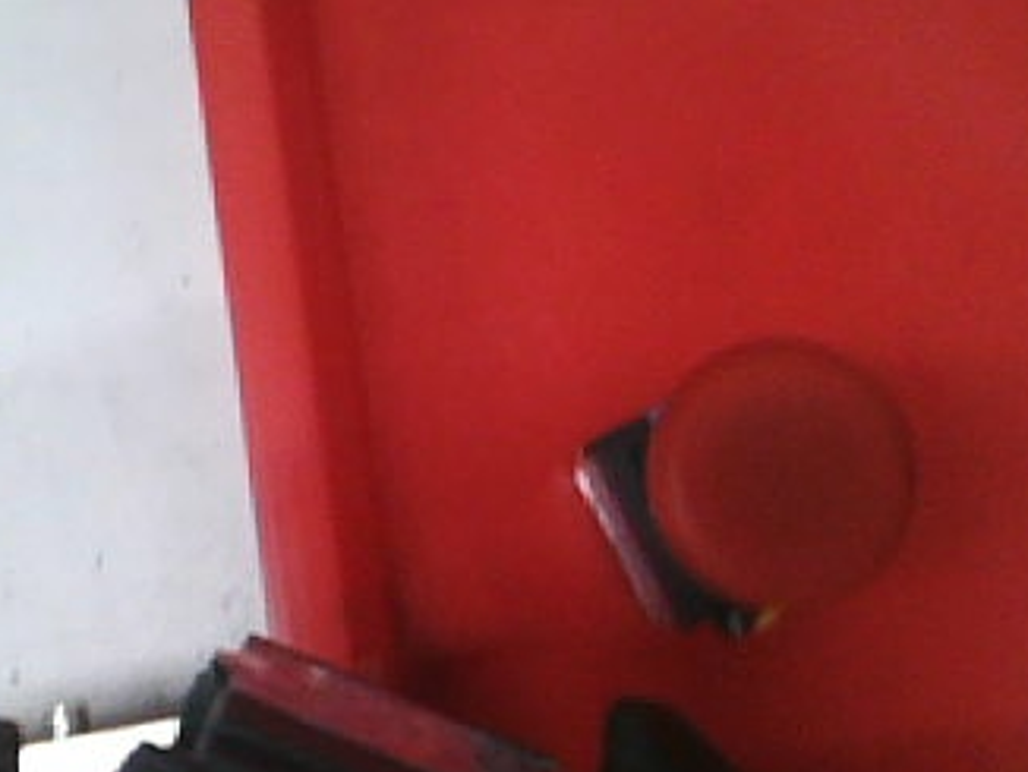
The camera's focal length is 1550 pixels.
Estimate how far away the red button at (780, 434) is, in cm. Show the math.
True size ≈ 3.8 cm
Opposite edges: (780, 341), (780, 606)
Size in pixels = 606 − 341 = 265 px
Distance from the camera = focal length × true size / size in pixels = 1550 × 3.8 / 265 = 22.2 cm
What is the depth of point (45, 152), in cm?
31.1
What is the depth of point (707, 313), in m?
0.302
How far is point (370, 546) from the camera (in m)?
0.286
